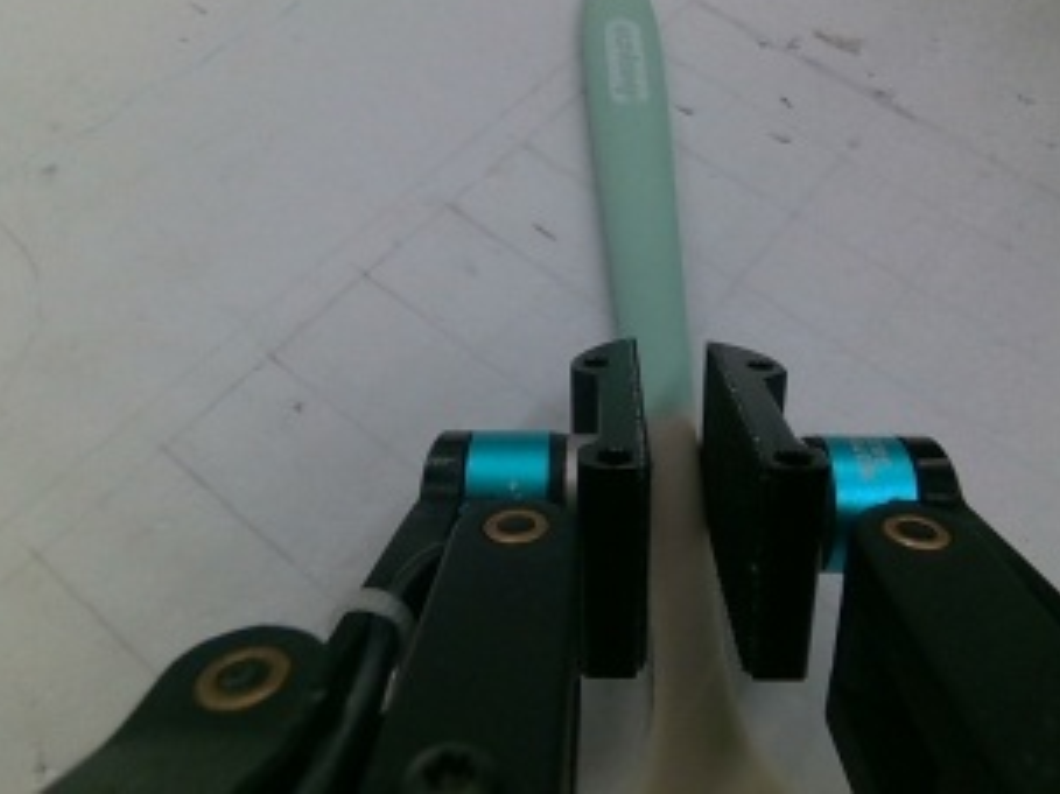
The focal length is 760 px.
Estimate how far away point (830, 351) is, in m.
0.125
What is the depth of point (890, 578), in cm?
6.1
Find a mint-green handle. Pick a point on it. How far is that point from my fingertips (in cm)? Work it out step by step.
Where the fingertips would meet: at (663, 425), depth ~ 11.4 cm
Mint-green handle: at (627, 99), depth ~ 13.8 cm
Ahead = object depth - fingertip depth = 13.8 - 11.4 = 2.4 cm
Right of the fingertips ~ -0.4 cm
Down from the fingertips ~ -5.8 cm
Total distance = sqrt(ahead**2 + right**2 + down**2) = sqrt(2.4**2 + (-0.4)**2 + (-5.8)**2) = 6.3 cm
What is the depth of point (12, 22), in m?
0.143
